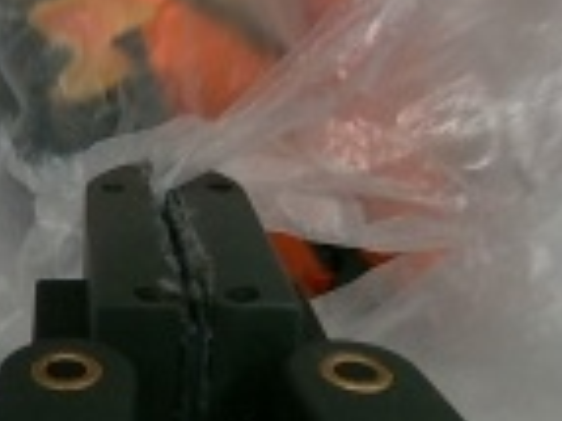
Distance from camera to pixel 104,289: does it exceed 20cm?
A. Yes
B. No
B. No
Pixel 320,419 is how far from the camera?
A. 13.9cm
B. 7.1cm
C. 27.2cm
B. 7.1cm
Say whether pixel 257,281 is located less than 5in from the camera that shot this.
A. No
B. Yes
B. Yes
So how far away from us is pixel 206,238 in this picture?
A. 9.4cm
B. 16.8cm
A. 9.4cm
